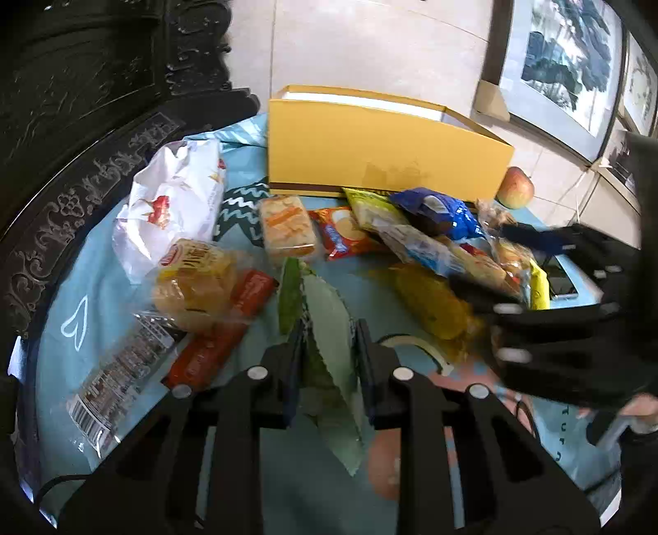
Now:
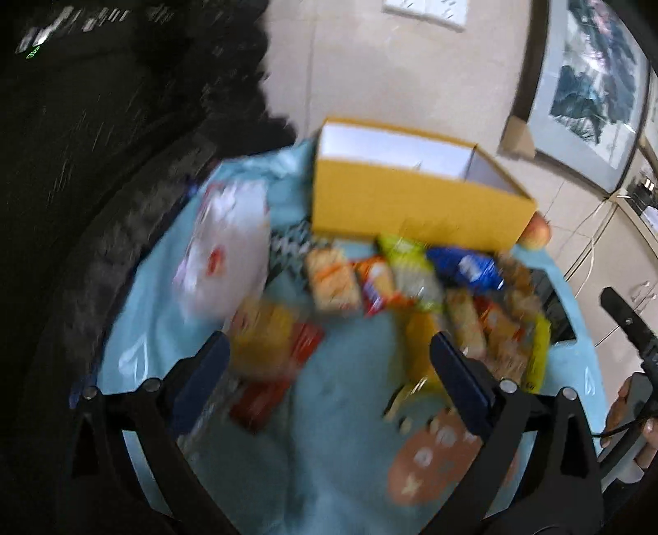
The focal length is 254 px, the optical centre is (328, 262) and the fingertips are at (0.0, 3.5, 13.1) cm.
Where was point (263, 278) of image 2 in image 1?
[211, 226]
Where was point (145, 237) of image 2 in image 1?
[99, 198]
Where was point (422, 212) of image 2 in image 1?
[387, 157]
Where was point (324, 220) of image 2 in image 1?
[281, 171]
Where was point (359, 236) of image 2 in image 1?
[321, 191]
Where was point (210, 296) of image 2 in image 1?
[153, 245]
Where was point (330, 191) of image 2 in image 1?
[286, 136]
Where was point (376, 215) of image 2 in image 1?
[337, 162]
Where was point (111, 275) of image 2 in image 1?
[61, 230]
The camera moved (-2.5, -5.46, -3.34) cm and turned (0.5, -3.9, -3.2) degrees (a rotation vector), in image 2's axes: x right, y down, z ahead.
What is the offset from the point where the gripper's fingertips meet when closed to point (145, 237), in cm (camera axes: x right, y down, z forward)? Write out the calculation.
Same point in image 1: (99, 198)
Lens distortion: too large to triangulate
Depth by eye ≈ 24.3 cm
Right of the camera ≈ -21.6 cm
Down from the camera ≈ -3.0 cm
From the fingertips = (right, down, depth) − fingertips = (-21.6, -3.0, 24.3) − (0.0, 3.5, 13.1) = (-21.6, -6.5, 11.2) cm
Would closing now pinch that exact spot? no
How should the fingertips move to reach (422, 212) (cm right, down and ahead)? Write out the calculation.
Same point in image 1: (387, 157)
Lens distortion: too large to triangulate
Depth by eye ≈ 29.8 cm
Right of the camera ≈ 11.9 cm
Down from the camera ≈ -6.3 cm
From the fingertips = (right, down, depth) − fingertips = (11.9, -6.3, 29.8) − (0.0, 3.5, 13.1) = (11.9, -9.8, 16.7) cm
Would closing now pinch that exact spot? no
